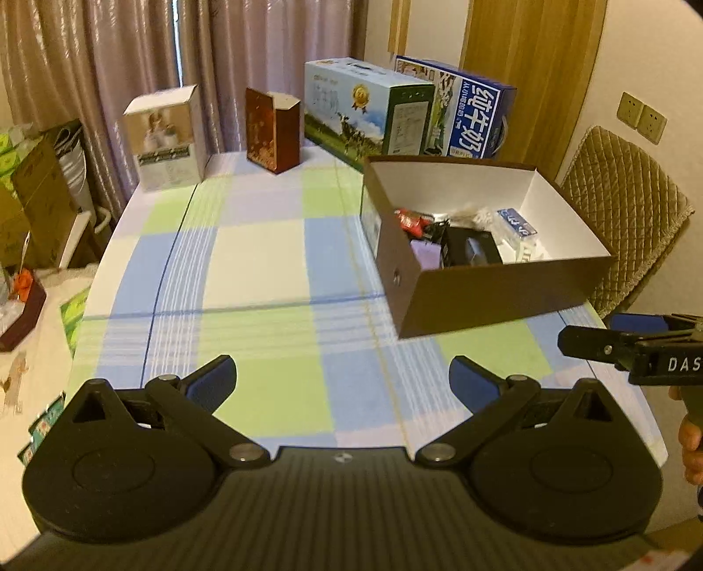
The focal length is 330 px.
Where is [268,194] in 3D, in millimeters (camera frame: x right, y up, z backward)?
(-141, 159, -588)

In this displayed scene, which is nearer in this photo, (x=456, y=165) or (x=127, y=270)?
(x=127, y=270)

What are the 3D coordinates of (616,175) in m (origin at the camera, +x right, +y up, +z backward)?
(0.775, 0.297, -0.656)

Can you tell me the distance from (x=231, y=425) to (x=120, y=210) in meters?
1.615

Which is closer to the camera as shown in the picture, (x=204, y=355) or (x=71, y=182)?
(x=204, y=355)

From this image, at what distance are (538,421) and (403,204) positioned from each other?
49.9 cm

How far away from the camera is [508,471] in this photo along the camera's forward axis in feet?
0.162

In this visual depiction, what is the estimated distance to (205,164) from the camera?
2.114 ft

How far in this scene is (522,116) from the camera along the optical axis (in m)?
0.754

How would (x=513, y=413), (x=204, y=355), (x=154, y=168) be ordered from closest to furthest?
(x=513, y=413), (x=204, y=355), (x=154, y=168)

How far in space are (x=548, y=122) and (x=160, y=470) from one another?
1126 mm

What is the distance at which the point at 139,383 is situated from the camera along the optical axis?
0.323 meters

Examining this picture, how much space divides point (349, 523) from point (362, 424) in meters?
0.300

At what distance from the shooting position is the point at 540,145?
0.846m

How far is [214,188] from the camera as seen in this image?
1.961 ft

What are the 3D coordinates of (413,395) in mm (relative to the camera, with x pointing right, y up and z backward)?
(78, -129, -346)

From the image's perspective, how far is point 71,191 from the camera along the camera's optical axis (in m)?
1.023

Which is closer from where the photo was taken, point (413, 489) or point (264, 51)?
point (413, 489)

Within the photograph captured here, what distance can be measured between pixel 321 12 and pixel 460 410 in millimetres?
1539

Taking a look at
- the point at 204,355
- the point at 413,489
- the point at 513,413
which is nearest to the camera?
the point at 413,489

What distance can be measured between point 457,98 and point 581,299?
47.3 cm

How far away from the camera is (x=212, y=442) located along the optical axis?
0.062 metres

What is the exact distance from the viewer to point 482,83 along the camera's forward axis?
1.752 ft
